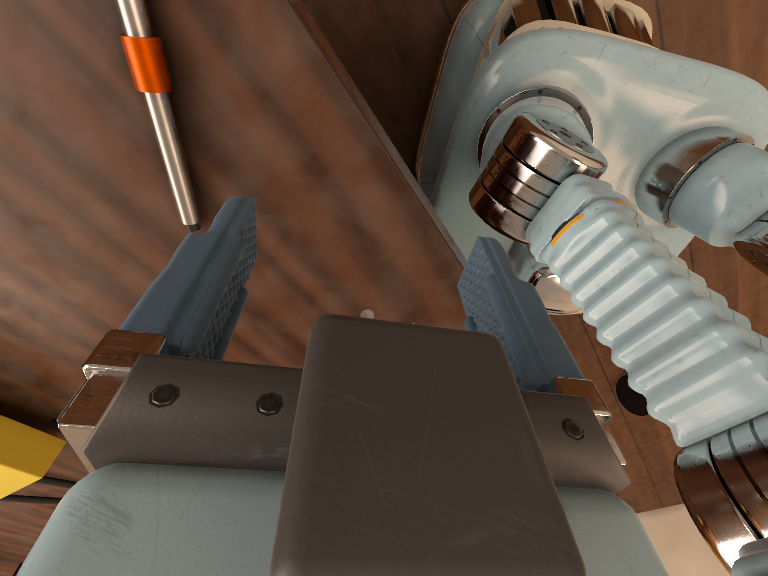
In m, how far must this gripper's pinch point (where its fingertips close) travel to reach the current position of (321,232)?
0.182

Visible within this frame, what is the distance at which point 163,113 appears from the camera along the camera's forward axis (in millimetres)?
250

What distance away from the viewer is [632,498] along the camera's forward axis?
2782 mm

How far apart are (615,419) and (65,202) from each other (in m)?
2.470

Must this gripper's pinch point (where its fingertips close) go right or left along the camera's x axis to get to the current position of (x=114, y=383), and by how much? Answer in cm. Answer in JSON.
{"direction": "left", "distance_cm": 4.7}

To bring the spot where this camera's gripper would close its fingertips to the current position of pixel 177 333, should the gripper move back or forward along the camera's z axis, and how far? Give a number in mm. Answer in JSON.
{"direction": "back", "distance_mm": 71}

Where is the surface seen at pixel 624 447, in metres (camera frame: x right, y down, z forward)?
(1.486, 0.986, 2.254)

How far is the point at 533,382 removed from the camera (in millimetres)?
99

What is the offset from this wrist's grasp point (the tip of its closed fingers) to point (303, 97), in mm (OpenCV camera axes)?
(-50, -117, 102)

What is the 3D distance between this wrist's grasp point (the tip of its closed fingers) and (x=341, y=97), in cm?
15.8

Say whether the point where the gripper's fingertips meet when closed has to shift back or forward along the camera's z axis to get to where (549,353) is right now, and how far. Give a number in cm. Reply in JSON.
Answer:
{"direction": "back", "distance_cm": 5.1}

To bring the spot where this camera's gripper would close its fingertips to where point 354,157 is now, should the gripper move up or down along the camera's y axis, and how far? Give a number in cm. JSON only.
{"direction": "up", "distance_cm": 8.5}

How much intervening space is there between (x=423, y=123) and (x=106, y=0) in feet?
2.817

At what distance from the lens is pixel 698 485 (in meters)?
0.207

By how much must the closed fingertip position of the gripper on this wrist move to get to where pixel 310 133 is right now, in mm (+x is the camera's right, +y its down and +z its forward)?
(-48, -98, 118)

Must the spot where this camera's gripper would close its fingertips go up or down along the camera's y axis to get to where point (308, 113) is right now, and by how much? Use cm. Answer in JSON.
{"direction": "up", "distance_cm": 10.9}

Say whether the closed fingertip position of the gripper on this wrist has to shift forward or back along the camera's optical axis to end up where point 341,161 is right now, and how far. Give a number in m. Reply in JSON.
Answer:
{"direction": "forward", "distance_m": 0.132}

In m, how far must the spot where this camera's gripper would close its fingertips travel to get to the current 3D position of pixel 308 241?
0.190

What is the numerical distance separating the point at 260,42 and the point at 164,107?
7.9 centimetres

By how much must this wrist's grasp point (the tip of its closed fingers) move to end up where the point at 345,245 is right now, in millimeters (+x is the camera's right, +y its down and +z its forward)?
(-28, -21, 182)
